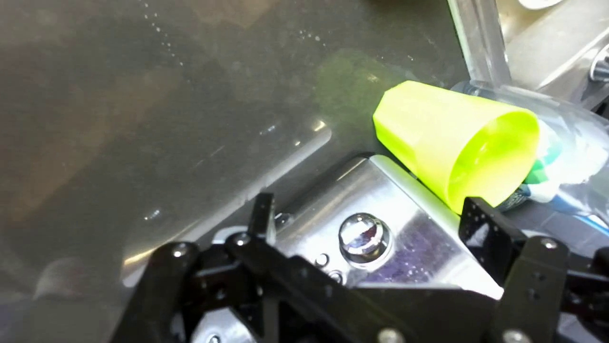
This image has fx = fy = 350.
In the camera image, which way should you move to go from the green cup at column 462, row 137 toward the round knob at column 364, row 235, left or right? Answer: left
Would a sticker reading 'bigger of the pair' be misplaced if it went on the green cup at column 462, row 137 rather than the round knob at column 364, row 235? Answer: no
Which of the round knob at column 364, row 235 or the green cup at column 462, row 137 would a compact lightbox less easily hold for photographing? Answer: the green cup
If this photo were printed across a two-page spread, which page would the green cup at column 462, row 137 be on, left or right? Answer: right
